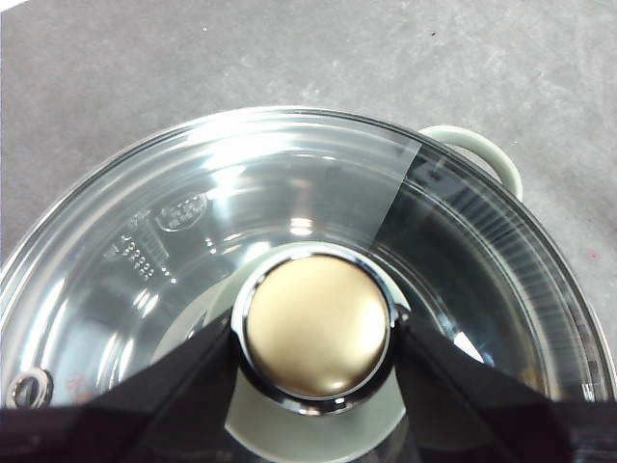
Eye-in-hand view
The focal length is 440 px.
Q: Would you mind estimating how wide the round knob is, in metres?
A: 0.035
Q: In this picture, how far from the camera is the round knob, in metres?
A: 0.107
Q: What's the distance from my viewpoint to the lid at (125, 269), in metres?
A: 0.205
